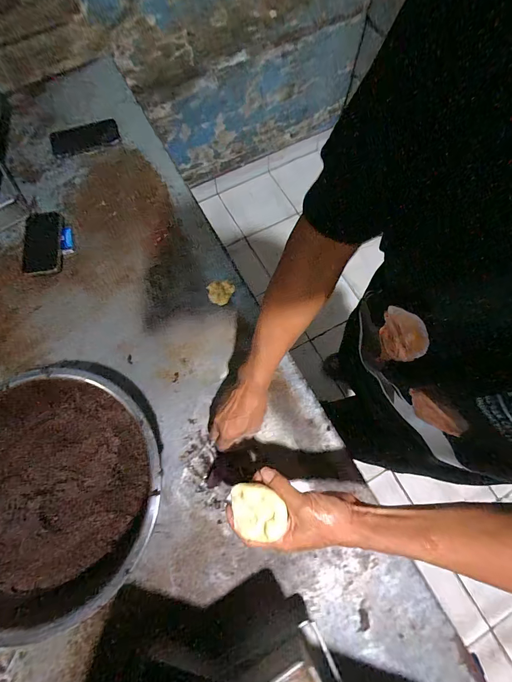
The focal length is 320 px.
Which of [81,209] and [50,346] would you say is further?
[81,209]

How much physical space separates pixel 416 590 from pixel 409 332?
0.49 meters

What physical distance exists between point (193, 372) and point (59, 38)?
2.789 feet

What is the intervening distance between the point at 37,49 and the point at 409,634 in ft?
4.54

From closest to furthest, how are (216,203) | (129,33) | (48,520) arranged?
(48,520), (129,33), (216,203)

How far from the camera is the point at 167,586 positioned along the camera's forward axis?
20.14 inches

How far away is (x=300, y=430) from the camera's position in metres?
0.60

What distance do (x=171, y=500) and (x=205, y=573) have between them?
0.12m

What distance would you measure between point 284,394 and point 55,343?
463 mm

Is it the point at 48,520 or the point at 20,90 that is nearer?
the point at 48,520

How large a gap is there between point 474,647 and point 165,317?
1442 millimetres

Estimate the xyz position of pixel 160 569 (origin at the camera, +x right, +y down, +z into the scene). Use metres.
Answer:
(-0.155, 0.369, 0.521)

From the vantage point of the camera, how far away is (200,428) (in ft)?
1.97

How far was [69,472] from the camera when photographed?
524mm

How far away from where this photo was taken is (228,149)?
4.486 ft

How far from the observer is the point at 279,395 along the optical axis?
617 mm

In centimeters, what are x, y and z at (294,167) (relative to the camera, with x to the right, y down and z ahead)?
(19.4, -88.3, 164.3)

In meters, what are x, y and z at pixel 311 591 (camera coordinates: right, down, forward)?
(0.090, 0.408, 0.524)

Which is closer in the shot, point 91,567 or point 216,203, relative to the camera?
point 91,567

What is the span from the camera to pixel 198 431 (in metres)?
0.60

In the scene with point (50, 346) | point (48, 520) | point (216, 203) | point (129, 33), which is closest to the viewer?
point (48, 520)

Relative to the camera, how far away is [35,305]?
0.66m

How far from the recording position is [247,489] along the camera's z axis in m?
0.39
